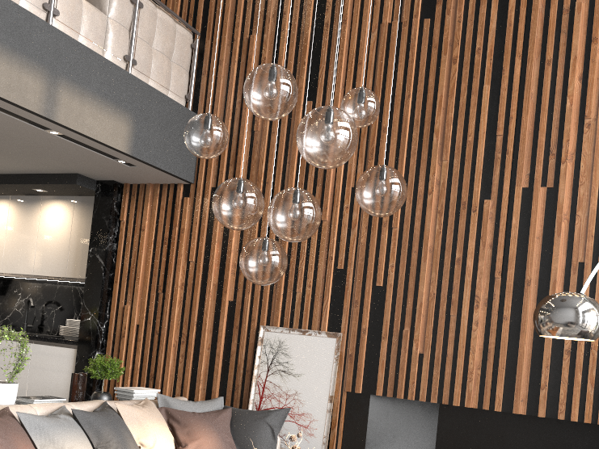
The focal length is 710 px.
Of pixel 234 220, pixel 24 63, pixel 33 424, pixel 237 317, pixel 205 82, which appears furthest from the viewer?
pixel 205 82

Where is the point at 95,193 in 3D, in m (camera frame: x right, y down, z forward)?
(-1.88, -0.28, 6.64)

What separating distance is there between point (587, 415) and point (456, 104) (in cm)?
245

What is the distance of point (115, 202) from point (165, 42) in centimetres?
150

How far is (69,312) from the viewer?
24.0 ft

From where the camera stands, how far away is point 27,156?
5984 mm

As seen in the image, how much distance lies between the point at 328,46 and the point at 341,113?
3.49 m

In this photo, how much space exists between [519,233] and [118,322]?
359 centimetres

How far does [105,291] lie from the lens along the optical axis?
6459mm

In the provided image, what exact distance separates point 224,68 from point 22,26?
83.3 inches

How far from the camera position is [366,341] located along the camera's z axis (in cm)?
540

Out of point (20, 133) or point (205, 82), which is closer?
point (20, 133)

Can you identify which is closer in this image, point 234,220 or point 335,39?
point 234,220

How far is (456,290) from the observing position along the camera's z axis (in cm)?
517

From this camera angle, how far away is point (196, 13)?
6701 mm

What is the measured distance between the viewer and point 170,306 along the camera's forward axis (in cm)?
622

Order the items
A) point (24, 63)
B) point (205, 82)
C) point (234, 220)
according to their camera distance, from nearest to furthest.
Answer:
point (234, 220), point (24, 63), point (205, 82)

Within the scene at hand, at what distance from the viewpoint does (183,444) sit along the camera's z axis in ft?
15.7

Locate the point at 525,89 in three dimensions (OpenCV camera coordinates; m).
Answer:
(1.62, -0.96, 5.26)

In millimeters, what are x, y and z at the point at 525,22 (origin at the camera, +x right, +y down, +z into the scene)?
(1635, -1451, 5360)

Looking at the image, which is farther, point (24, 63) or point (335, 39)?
point (335, 39)

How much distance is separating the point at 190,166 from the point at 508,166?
2.70m

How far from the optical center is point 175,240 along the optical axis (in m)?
6.31
